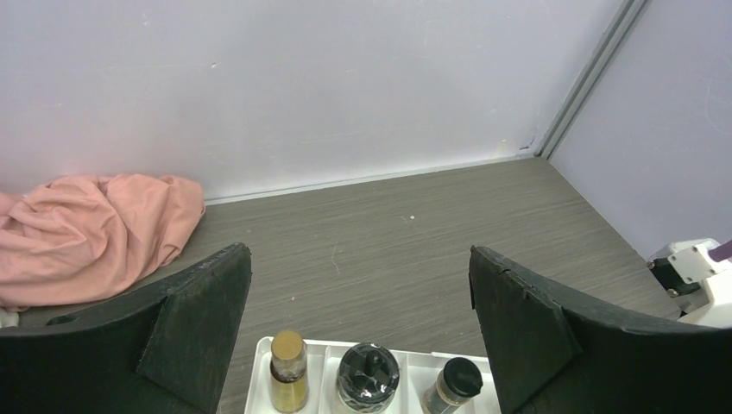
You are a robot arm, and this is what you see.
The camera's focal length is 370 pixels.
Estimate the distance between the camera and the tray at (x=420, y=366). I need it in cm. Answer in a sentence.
It's 48.9 centimeters away.
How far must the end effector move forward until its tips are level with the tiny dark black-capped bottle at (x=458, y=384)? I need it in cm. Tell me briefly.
About 2.4 centimeters, forward only.
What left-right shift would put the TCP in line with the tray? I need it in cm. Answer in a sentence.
My estimate is 7.5 centimeters to the right.
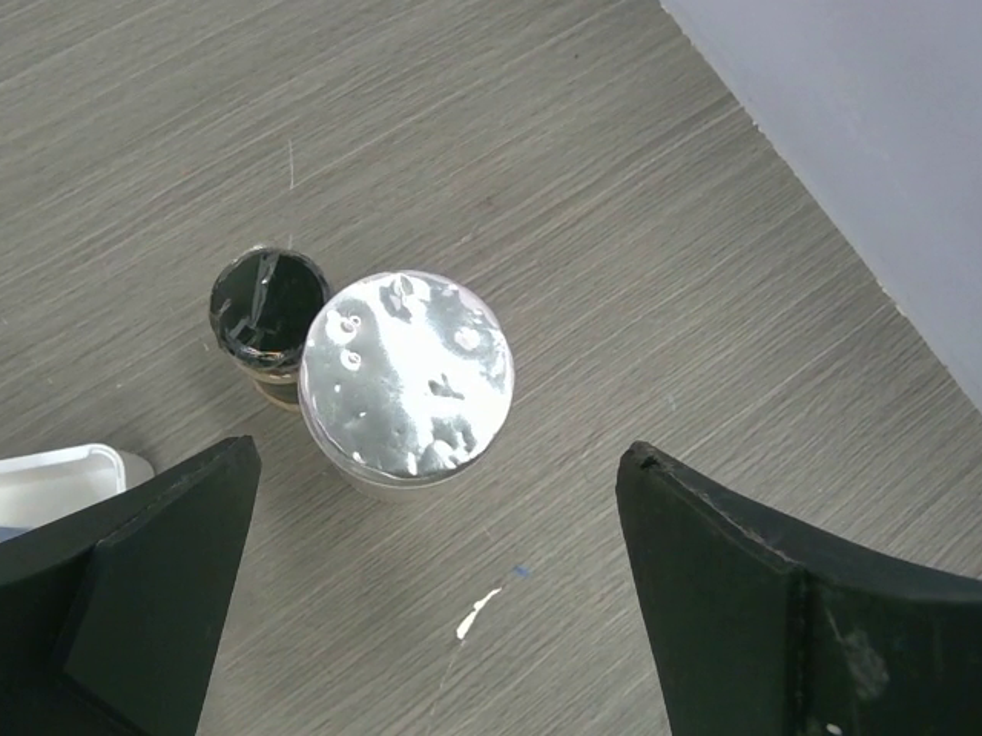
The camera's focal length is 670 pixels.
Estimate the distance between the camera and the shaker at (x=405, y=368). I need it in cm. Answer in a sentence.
It's 17.2 centimeters away.
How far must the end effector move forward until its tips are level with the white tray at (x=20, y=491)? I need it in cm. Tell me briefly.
About 6.4 centimeters, forward only.
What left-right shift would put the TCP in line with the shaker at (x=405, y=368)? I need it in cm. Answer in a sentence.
My estimate is 0.7 centimeters to the left.
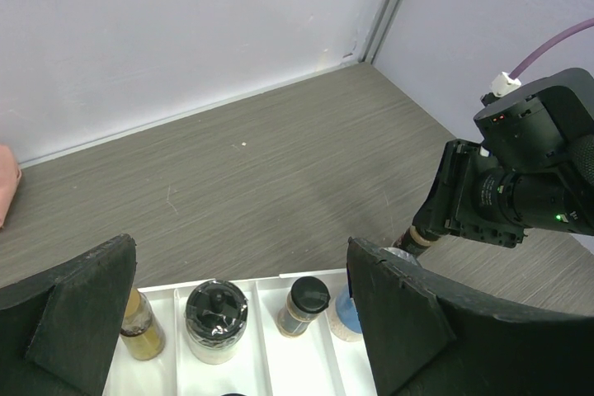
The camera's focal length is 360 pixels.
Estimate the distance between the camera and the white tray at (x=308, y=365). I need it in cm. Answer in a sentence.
It's 43.2 centimeters away.
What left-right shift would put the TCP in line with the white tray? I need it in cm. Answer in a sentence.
My estimate is 7.9 centimeters to the right.
